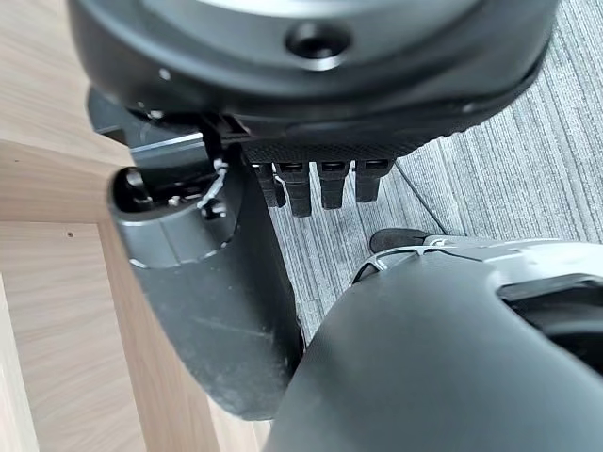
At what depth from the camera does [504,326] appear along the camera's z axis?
8.1cm

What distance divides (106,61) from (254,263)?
4.4 centimetres

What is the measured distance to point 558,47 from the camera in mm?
466

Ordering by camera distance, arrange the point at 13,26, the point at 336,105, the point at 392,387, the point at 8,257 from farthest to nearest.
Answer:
1. the point at 8,257
2. the point at 13,26
3. the point at 392,387
4. the point at 336,105

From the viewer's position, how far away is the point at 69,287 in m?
0.49

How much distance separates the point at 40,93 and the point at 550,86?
0.72 metres

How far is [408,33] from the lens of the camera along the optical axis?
0.04 meters

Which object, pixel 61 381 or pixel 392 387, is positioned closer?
pixel 392 387

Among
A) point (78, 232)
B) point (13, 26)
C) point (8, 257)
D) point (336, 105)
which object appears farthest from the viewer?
point (78, 232)

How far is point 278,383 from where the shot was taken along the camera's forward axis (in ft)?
0.29

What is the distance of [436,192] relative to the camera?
521 mm

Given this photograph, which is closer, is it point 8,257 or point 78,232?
point 8,257

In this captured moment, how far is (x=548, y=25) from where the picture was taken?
0.05 m

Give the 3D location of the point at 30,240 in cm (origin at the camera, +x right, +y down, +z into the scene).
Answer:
(-43.1, 1.1, 44.8)

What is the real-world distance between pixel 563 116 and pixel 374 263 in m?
0.53

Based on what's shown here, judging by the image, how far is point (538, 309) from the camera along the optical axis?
8.7 cm

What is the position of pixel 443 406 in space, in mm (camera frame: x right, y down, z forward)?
(33, 40, 66)

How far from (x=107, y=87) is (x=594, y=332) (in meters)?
0.13

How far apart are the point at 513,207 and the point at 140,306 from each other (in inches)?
28.02

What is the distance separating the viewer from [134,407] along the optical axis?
0.55 m

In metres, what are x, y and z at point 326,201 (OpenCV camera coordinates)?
(0.014, -0.018, 0.155)

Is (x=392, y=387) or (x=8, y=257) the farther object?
(x=8, y=257)

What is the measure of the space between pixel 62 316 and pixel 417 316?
585 millimetres
